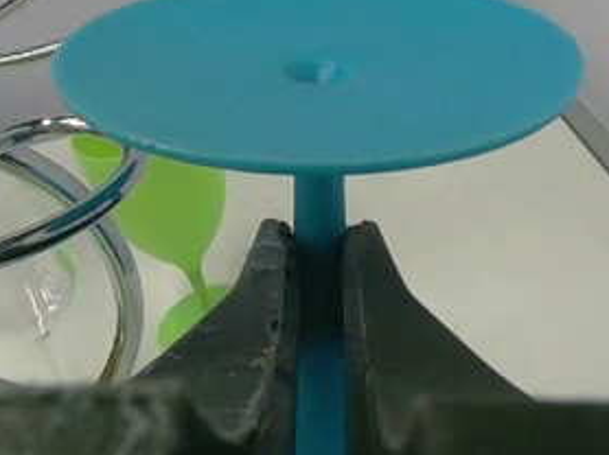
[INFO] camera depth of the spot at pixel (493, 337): 0.538 m
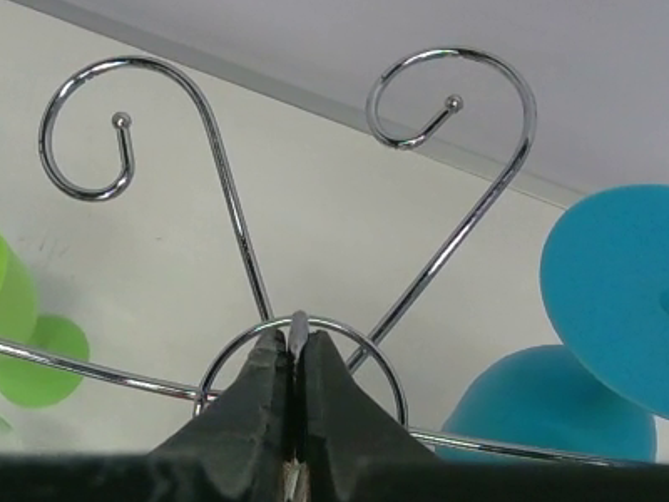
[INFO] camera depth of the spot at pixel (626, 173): 0.566 m
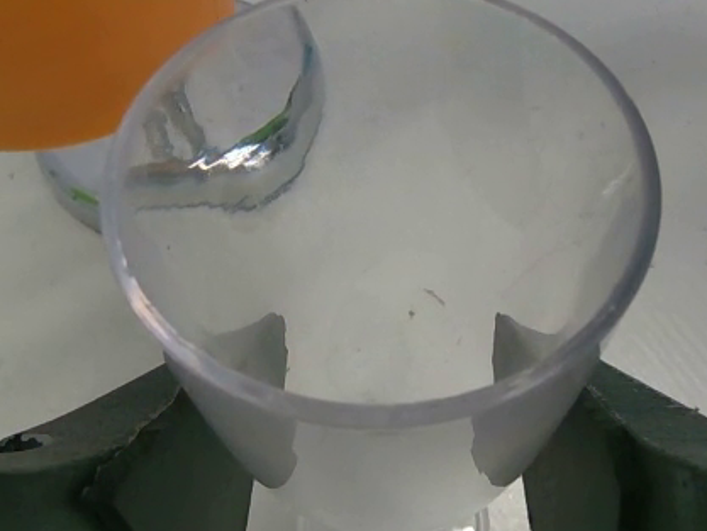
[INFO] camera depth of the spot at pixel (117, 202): 0.077 m
